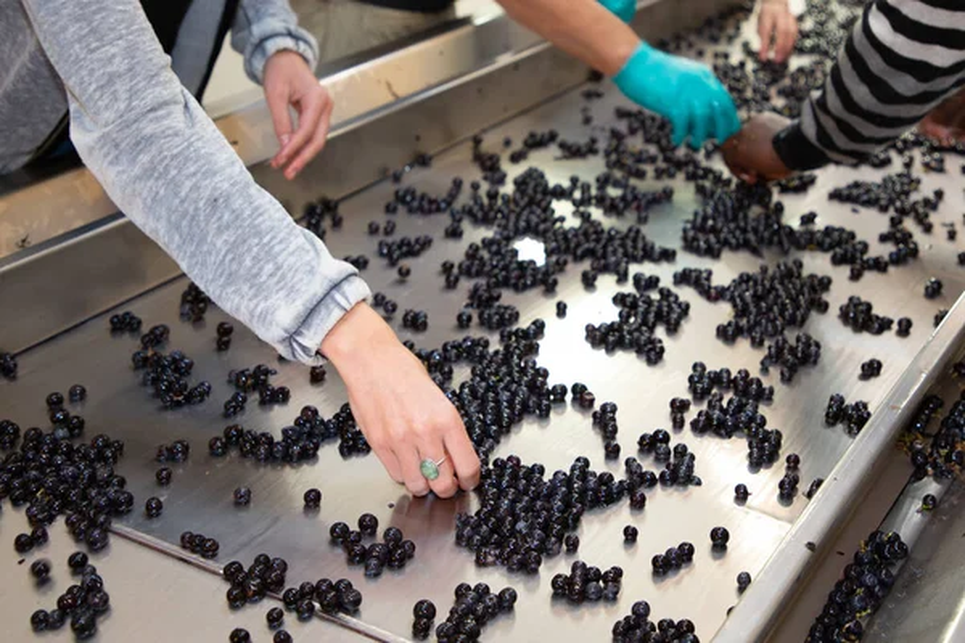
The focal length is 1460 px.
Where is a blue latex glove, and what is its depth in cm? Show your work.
Location: (679, 95)
Opposite edges: (628, 60), (735, 132)
Apparent size = √((735 − 628)² + (132 − 60)²) = 129 px
Actual size ≈ 15.0 cm
Depth = focal length × actual size ÷ apparent size = 1460 × 15.0 ÷ 129 = 169.8 cm
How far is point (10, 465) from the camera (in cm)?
120.7
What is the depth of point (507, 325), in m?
1.435
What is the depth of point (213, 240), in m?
1.054
